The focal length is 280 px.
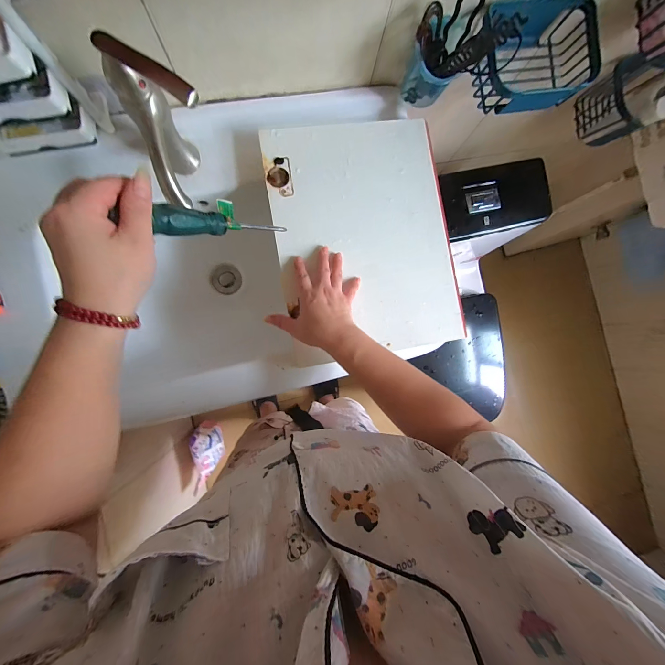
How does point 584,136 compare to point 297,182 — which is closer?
point 297,182

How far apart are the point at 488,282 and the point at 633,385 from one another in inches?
31.52

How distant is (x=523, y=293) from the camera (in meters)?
1.58

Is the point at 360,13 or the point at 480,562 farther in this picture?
the point at 360,13

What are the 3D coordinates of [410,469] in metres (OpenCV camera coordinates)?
(0.068, 0.120, 0.245)

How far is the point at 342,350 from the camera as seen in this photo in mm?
362

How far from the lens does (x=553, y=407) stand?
167.0 centimetres

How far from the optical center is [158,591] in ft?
0.57

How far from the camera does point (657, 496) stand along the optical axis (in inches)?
54.01

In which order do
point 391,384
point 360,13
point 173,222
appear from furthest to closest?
point 360,13
point 391,384
point 173,222

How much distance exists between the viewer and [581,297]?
55.24 inches

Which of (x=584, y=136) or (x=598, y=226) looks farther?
(x=598, y=226)

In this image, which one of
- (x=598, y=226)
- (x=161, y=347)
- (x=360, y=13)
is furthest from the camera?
(x=598, y=226)

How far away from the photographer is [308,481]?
242 millimetres

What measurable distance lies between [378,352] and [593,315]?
160.7 cm

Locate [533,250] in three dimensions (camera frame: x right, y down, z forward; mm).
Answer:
(1059, -435, 1481)

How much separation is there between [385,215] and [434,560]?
436mm

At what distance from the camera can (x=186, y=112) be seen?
443mm

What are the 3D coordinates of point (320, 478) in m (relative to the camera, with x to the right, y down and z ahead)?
(-0.011, 0.127, 0.244)

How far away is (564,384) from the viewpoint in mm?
1595

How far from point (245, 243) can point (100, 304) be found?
41.4 cm

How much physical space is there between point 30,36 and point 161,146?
131 mm

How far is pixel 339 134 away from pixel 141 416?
550 millimetres
